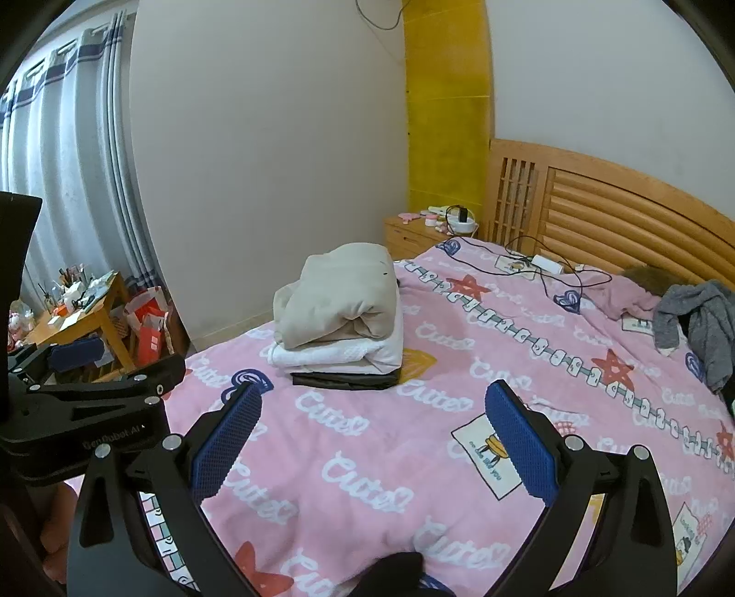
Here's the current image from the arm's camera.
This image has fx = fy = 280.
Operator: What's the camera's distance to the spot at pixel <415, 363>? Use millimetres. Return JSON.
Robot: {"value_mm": 656}
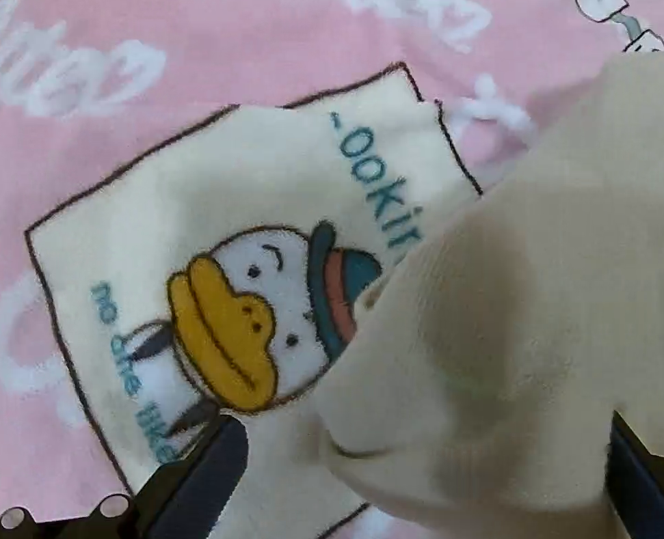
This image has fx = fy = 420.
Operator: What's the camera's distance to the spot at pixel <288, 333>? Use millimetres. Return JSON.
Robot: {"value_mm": 152}
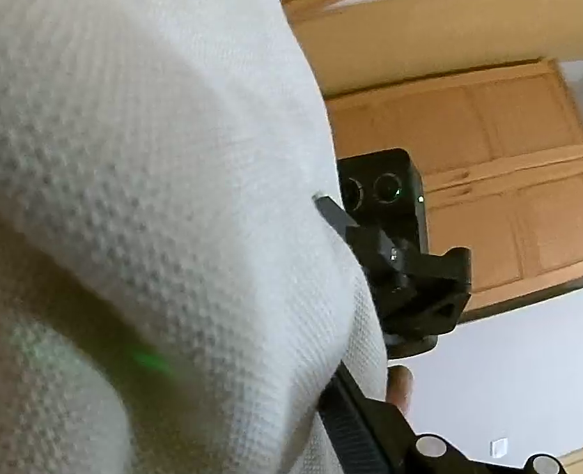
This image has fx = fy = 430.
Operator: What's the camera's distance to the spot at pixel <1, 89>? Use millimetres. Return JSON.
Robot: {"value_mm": 49}
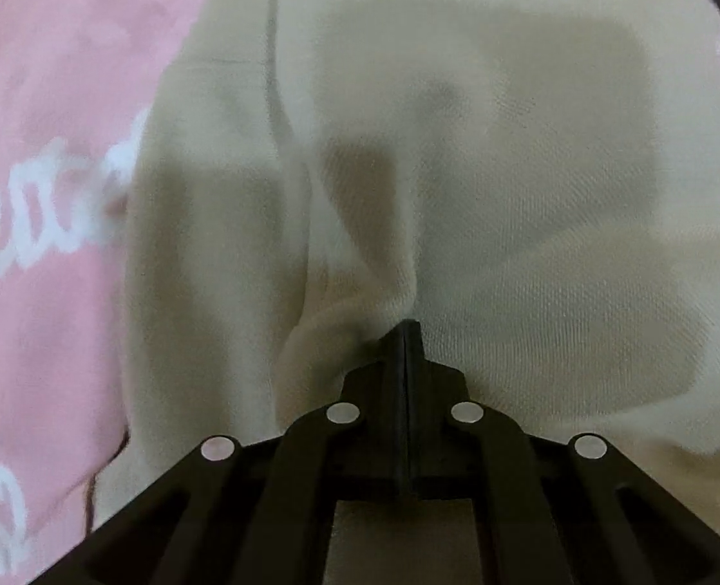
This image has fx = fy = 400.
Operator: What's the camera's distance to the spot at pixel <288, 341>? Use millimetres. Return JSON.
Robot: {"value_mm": 113}
